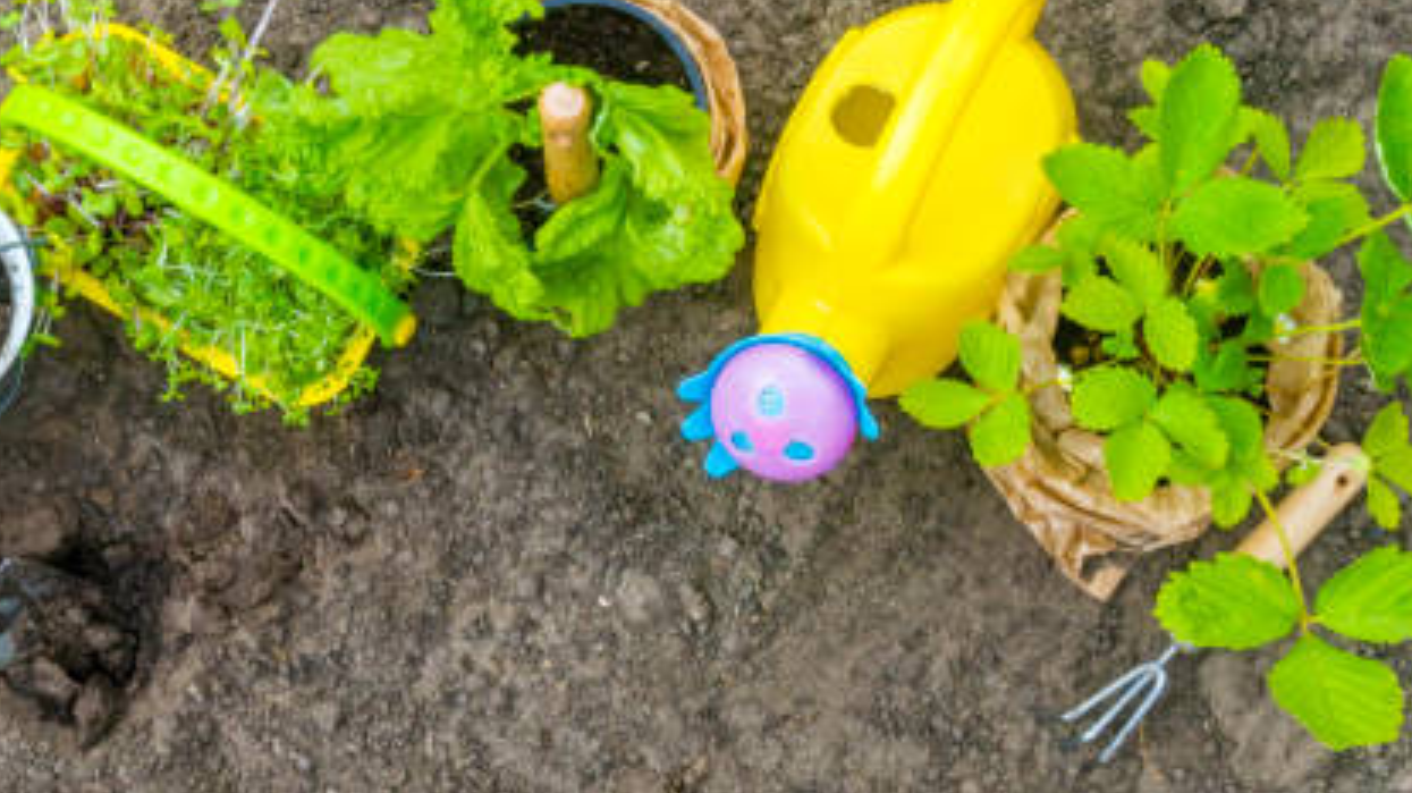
Estimate the distance from the camera to the watering can handle at (947, 86).
A. 1412 millimeters
B. 2909 millimeters
C. 685 millimeters
D. 5992 millimeters
C.
Estimate the distance from the camera to the green leafy lettuce plant at (474, 134).
A. 1216 millimeters
B. 2040 millimeters
C. 3425 millimeters
D. 724 millimeters
D.
Estimate the distance from the camera to the spot at (117, 512).
A. 2619 millimeters
B. 1835 millimeters
C. 901 millimeters
D. 1286 millimeters
C.
